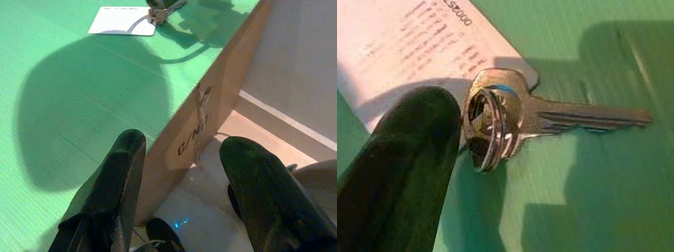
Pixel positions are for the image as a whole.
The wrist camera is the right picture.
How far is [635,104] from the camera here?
114mm

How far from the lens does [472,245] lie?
112mm

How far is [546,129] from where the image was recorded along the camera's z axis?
0.113 m

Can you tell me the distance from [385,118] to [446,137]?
0.013 meters

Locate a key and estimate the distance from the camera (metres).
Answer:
[541, 115], 0.113 metres

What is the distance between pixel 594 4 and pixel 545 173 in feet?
0.167

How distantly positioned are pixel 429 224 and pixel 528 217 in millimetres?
36

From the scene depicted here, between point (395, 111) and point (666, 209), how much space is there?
67 mm

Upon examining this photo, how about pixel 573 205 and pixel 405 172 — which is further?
pixel 573 205

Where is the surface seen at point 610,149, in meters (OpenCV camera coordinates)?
(0.027, 0.006, 0.112)

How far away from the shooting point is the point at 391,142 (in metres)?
0.076

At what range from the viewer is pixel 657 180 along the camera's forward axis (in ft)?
0.353

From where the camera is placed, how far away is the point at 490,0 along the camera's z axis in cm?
12.9

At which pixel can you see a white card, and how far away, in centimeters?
(402, 24), 13.1 centimeters

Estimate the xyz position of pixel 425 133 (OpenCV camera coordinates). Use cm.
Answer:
(-1.4, 0.1, 8.2)

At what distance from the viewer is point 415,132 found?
8.0cm

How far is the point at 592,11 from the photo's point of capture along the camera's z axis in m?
0.123

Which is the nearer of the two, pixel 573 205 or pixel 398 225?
pixel 398 225

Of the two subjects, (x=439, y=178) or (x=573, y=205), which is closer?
(x=439, y=178)
